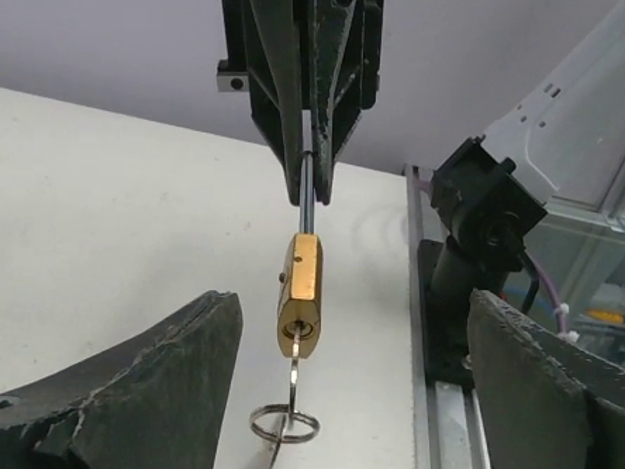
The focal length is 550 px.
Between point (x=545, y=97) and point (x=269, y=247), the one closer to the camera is point (x=545, y=97).
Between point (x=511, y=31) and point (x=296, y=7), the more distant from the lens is point (x=511, y=31).
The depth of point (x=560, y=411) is 7.8cm.
